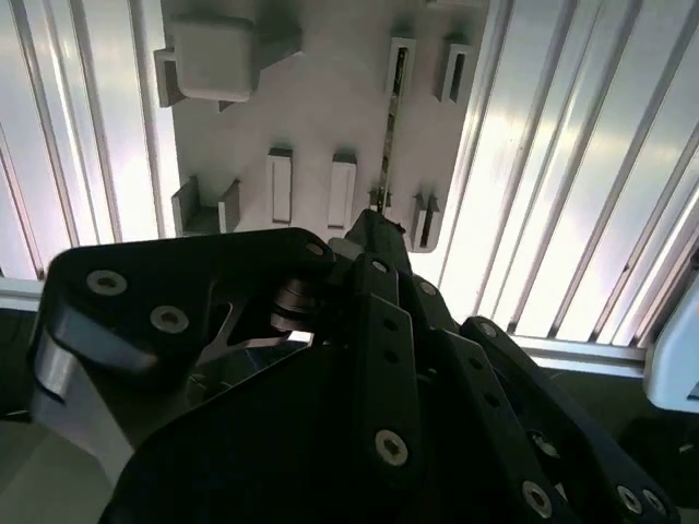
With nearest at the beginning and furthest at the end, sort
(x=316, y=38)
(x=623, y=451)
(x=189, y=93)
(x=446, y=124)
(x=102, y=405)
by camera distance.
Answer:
1. (x=102, y=405)
2. (x=623, y=451)
3. (x=189, y=93)
4. (x=316, y=38)
5. (x=446, y=124)

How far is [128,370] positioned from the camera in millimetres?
70

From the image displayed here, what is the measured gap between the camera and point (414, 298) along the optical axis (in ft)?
0.407

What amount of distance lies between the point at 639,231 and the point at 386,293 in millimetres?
327

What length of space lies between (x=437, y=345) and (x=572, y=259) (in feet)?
1.015

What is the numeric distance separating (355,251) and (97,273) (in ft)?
0.250

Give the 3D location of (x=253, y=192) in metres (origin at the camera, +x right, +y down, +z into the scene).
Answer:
(-0.073, -0.051, 0.335)

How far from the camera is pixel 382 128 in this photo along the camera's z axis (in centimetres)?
30.6

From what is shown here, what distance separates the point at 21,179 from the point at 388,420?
0.396 meters

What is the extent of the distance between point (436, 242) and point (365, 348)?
264 mm

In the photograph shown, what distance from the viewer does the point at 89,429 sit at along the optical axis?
0.073m

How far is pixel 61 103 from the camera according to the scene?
1.026ft

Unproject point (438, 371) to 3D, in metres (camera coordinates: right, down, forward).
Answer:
(0.021, 0.026, 0.098)

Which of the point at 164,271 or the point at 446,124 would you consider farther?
the point at 446,124

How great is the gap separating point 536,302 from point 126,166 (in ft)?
1.197

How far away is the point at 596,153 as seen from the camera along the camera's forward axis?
316 mm

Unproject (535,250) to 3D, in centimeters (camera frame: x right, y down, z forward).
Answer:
(15.7, -0.7, 36.1)

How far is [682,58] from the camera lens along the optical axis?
11.12 inches

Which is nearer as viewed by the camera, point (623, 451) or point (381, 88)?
point (623, 451)

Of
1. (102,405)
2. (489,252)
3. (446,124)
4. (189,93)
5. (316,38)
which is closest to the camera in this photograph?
(102,405)

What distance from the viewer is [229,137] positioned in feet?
1.028

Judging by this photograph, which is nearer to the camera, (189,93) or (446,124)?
(189,93)

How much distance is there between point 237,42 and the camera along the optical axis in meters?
0.158
